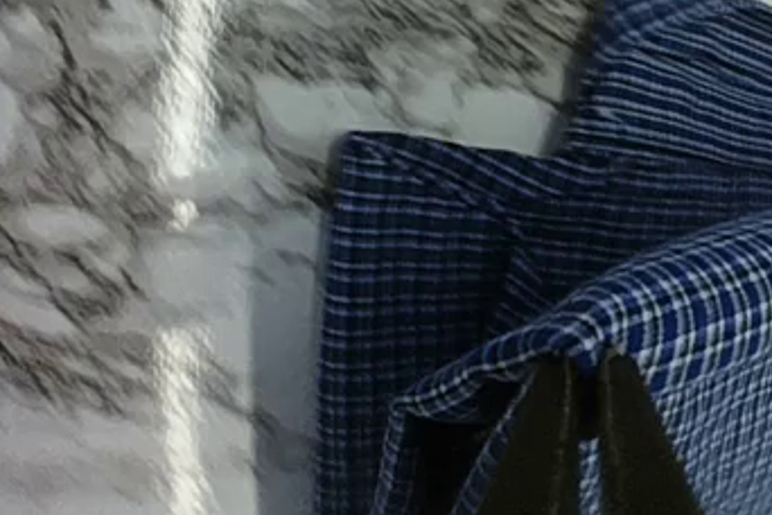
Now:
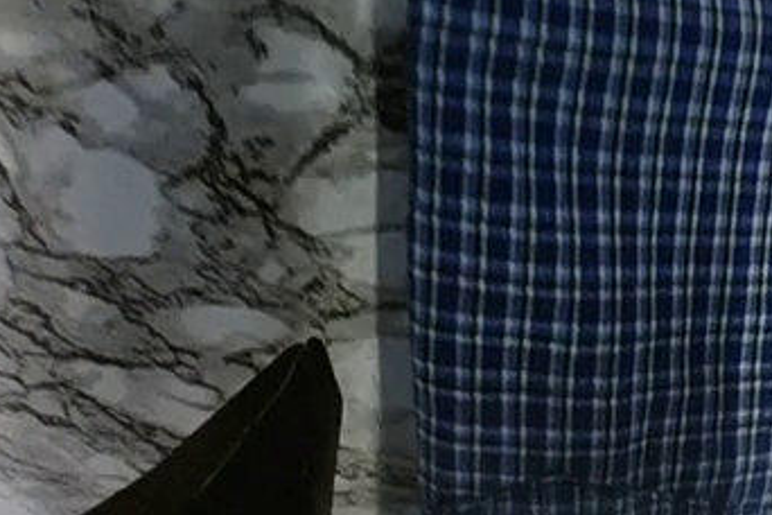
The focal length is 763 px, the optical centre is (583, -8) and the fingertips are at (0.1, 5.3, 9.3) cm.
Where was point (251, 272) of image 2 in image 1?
[82, 178]
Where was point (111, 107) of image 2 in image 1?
out of view
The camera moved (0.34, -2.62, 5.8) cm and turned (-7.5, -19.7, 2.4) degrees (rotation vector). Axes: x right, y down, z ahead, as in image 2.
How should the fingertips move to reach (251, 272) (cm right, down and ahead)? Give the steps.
In image 1: (82, 178)
Lens distortion: significant, but it mostly cancels in the depth
With the camera's turn undone = (82, 178) rotated by (7.5, 19.7, -2.4) degrees = (410, 68)
Disparity in y = 68 - 272 = -204 px
Pixels from centre = 68 - (-8) = 76 px
Depth = (focal length × move down - pixels from centre × move ahead) / disparity = (763 × (-2.62) - 76 × 5.8) / (-204) = (-1999.06 - 440.8) / (-204) = -2439.86 / (-204) = 12.0 cm
Right of the camera ≈ -5.9 cm
Down from the camera ≈ 4.9 cm
Offset = (right, down, depth) - fingertips = (-5.9, 4.9, 12.0) - (0.1, 5.3, 9.3) = (-6.0, -0.4, 2.7) cm
Would the fingertips close on that exact spot? no
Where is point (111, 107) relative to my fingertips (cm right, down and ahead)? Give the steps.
In image 1: out of view, so can't triangulate
Depth by eye ≈ 11.8 cm
Right of the camera ≈ -8.5 cm
Down from the camera ≈ 2.1 cm
Offset = (right, down, depth) - fingertips = (-8.5, 2.1, 11.8) - (0.1, 5.3, 9.3) = (-8.6, -3.2, 2.5) cm
Would the fingertips close on that exact spot? no
